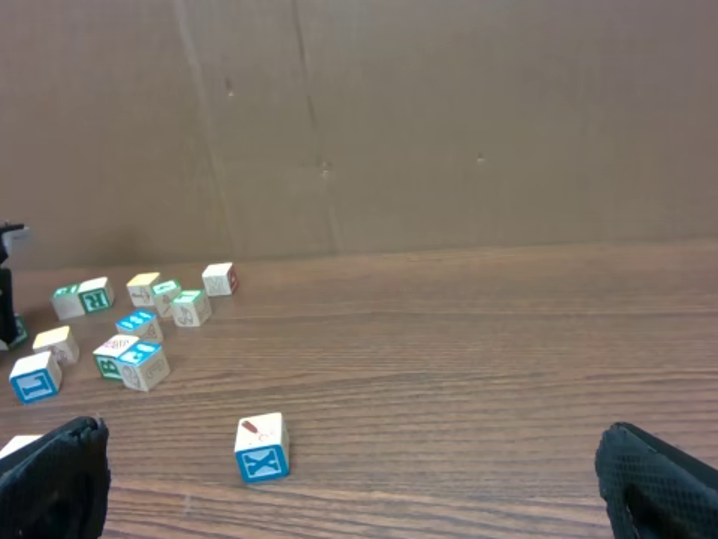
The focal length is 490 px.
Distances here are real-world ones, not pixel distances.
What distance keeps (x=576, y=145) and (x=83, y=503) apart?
57.8 cm

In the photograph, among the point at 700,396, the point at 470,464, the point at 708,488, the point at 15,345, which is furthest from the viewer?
the point at 15,345

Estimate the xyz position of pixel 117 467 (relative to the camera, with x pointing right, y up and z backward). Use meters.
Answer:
(-0.176, -0.145, -0.355)

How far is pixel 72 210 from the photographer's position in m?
0.720

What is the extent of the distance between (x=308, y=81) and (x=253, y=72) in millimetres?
68

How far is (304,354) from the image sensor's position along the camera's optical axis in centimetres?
45.5

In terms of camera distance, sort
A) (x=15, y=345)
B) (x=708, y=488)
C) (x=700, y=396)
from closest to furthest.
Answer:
(x=708, y=488) → (x=700, y=396) → (x=15, y=345)

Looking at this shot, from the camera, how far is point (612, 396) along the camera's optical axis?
1.149 ft

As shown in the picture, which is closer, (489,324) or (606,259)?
(489,324)

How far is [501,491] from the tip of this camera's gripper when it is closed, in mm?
237

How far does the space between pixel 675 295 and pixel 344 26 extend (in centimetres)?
44.0

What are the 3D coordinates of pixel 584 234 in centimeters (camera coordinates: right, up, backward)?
(27.6, 4.3, -58.7)

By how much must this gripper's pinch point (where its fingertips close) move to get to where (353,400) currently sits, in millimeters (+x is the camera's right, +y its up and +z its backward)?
(-5, -70, -292)

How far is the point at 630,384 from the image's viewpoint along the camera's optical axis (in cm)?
35.9

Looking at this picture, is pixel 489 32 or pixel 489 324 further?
pixel 489 32

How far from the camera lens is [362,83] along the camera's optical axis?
55.6 centimetres

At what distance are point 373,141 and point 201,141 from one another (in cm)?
22.3

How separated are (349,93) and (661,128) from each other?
34.9 cm

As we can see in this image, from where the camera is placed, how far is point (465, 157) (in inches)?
22.56

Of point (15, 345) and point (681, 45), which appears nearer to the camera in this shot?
point (681, 45)

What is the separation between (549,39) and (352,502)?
0.484m

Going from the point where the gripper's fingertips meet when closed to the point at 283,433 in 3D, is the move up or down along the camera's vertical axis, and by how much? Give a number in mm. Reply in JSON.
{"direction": "down", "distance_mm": 76}

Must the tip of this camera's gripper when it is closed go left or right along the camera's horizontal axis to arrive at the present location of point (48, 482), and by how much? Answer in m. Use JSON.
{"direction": "left", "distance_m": 0.048}

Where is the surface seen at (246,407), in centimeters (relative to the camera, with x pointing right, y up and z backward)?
(-9.2, -11.3, -39.7)

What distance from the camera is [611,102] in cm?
52.1

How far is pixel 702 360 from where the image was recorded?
372 millimetres

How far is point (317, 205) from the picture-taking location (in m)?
0.632
